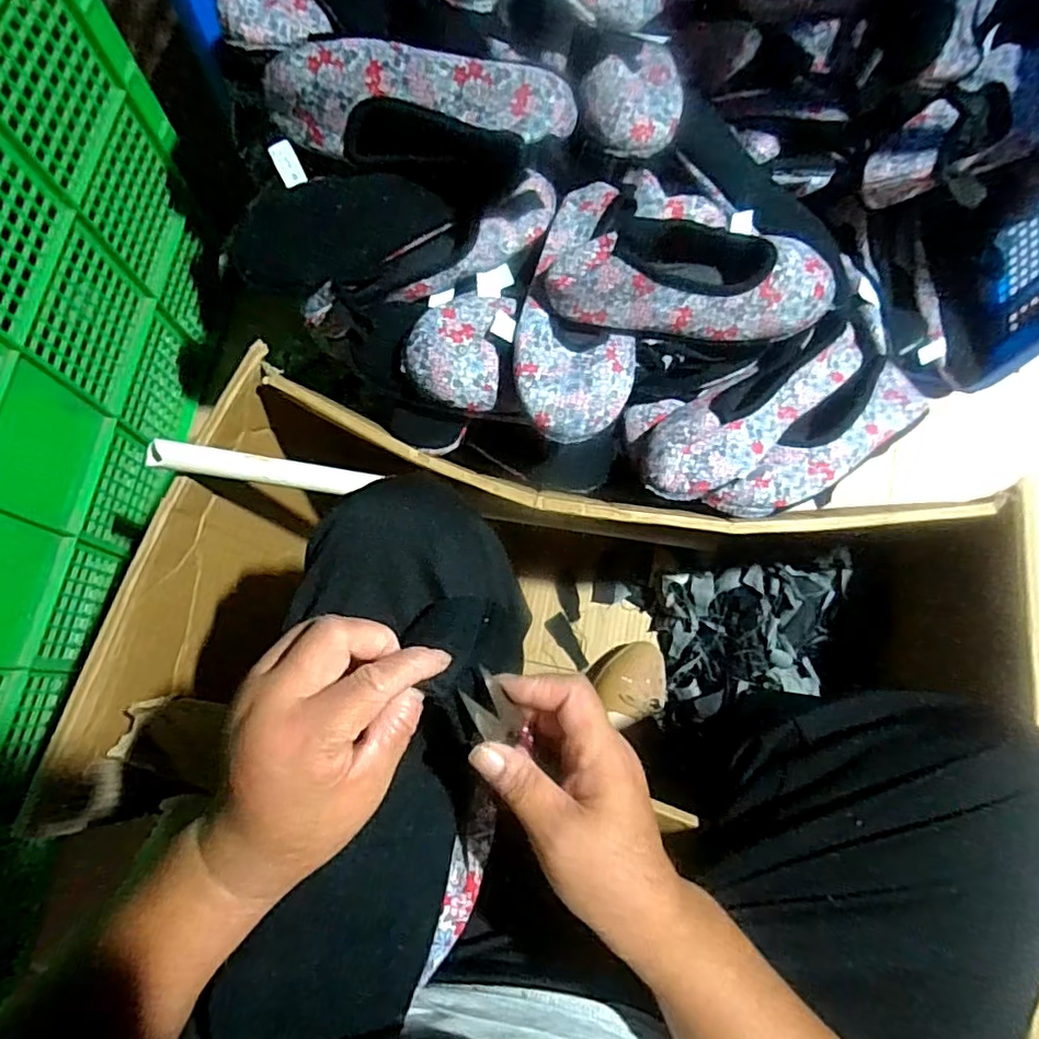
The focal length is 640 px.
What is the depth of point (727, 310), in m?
0.507
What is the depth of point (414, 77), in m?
0.509
